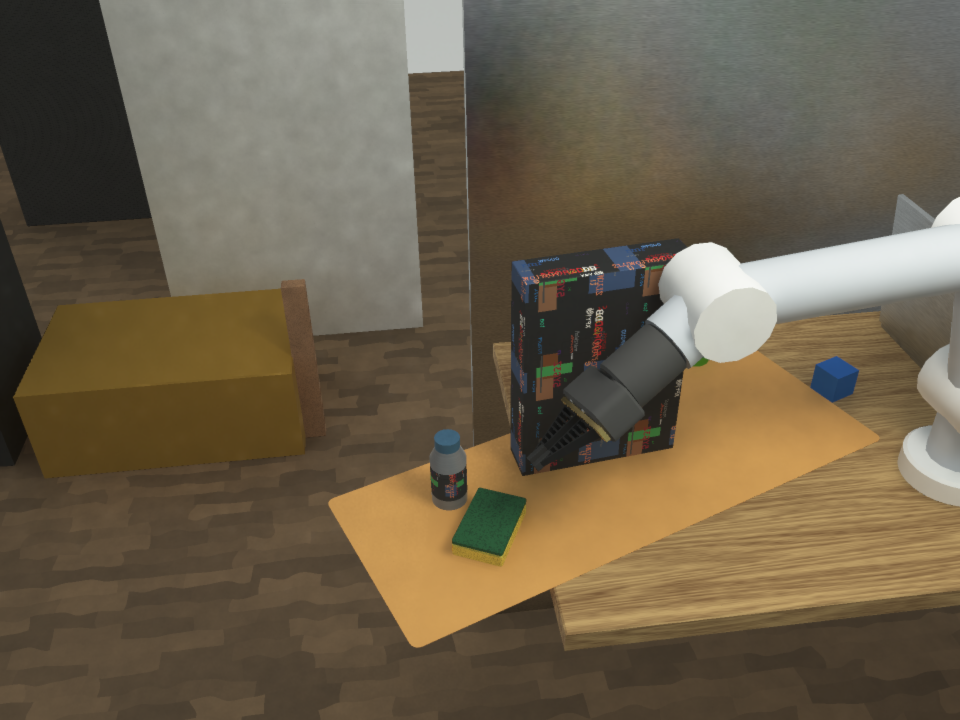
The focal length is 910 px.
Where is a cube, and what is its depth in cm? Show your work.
Location: (834, 379)
Edges: (815, 366), (853, 391)
Size in the image = sqrt((853 - 815)**2 + (391 - 366)**2) = 45 px
Physical size ~ 6.4 cm
Distance = focal length * physical size / size in the image = 910 * 6.4 / 45 = 129.4 cm
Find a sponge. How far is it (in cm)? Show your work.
Location: (489, 527)
Edges: (464, 515), (514, 537)
Size in the image = sqrt((514 - 464)**2 + (537 - 515)**2) = 55 px
Physical size ~ 6.4 cm
Distance = focal length * physical size / size in the image = 910 * 6.4 / 55 = 105.9 cm
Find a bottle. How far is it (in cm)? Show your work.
Location: (448, 471)
Edges: (430, 470), (466, 469)
Size in the image = sqrt((466 - 430)**2 + (470 - 469)**2) = 36 px
Physical size ~ 4.2 cm
Distance = focal length * physical size / size in the image = 910 * 4.2 / 36 = 106.2 cm
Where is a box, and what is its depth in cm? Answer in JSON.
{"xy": [581, 333], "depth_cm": 104.4}
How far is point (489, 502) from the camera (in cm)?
107.5
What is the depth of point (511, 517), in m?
1.055
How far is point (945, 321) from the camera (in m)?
1.236
